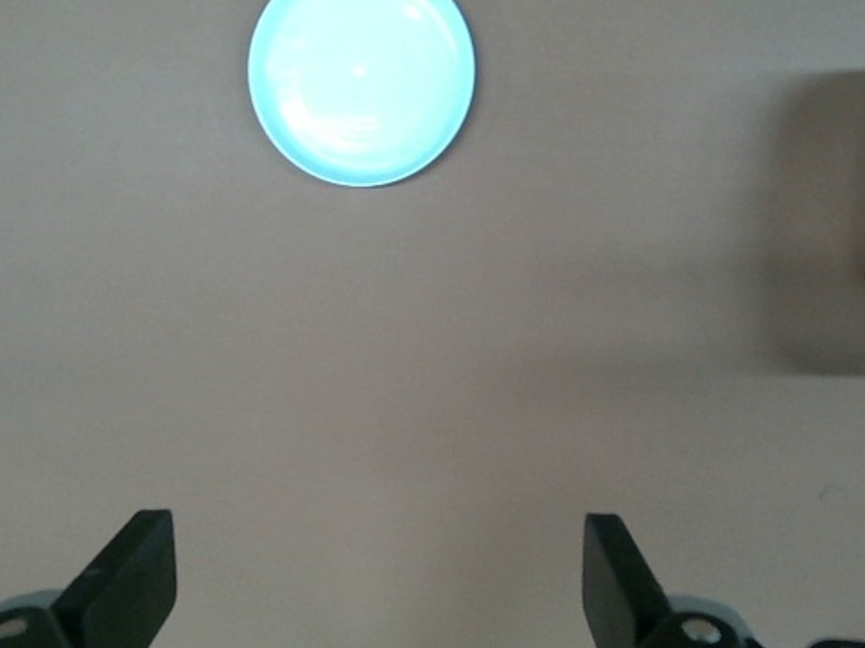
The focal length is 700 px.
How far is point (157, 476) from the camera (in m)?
0.652
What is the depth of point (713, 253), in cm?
59.3
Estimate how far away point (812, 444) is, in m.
0.613
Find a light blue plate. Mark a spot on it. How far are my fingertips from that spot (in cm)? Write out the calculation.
Where the fingertips would meet: pixel (378, 552), depth ≈ 16.4 cm
Light blue plate: pixel (363, 58), depth ≈ 57.6 cm
Ahead = object depth - fingertip depth = 57.6 - 16.4 = 41.2 cm
Right of the fingertips ≈ -3.8 cm
Down from the fingertips ≈ -25.4 cm
Distance = sqrt(ahead^2 + right^2 + down^2) = sqrt(41.2^2 + (-3.8)^2 + (-25.4)^2) = 48.5 cm
